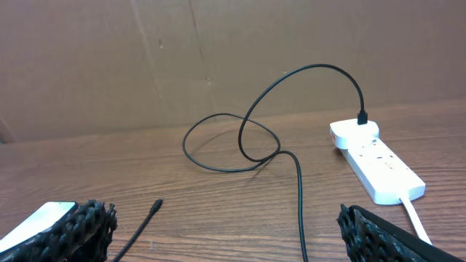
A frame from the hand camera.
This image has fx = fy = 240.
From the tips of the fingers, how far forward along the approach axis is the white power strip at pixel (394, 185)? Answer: About 175 mm.
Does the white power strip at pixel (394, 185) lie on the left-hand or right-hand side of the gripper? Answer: Right.
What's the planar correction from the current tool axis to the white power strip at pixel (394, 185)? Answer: 209 mm right / 119 mm down.
